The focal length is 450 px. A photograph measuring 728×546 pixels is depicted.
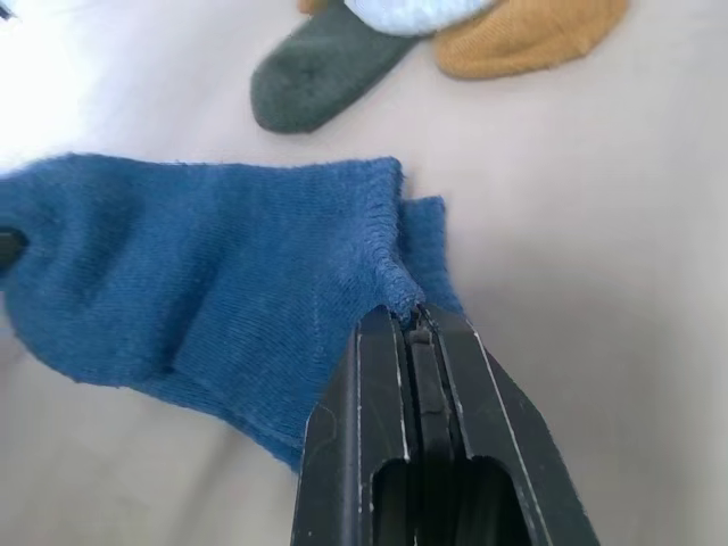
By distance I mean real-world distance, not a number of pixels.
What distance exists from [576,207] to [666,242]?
25 millimetres

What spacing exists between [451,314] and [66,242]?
0.12m

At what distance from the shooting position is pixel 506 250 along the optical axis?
134 mm

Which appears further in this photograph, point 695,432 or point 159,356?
point 159,356

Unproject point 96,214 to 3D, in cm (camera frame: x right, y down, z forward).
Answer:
(-8.4, -1.9, 14.3)

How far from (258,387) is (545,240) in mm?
91

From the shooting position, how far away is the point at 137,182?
0.15m

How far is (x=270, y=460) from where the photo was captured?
0.416 ft

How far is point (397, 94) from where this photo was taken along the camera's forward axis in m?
0.19

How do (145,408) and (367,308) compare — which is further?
(145,408)

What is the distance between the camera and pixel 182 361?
13.2 centimetres

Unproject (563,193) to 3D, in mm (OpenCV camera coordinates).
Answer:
(63, -24, 137)

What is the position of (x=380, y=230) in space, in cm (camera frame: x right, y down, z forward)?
(0.6, -1.2, 12.2)

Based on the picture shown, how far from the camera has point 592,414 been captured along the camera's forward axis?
0.342 ft

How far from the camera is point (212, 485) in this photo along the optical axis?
13.2 cm

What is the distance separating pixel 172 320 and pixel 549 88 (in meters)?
0.15

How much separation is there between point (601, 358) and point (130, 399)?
0.15 meters

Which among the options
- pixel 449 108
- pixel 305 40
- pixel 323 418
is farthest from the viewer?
pixel 305 40

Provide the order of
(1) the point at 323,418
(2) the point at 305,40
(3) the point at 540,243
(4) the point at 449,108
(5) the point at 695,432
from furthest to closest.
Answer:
(2) the point at 305,40, (4) the point at 449,108, (3) the point at 540,243, (5) the point at 695,432, (1) the point at 323,418

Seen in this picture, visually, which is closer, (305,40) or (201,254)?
(201,254)

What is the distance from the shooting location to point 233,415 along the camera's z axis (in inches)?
4.85

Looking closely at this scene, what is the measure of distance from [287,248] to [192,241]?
3.0 centimetres

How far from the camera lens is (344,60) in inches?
8.05
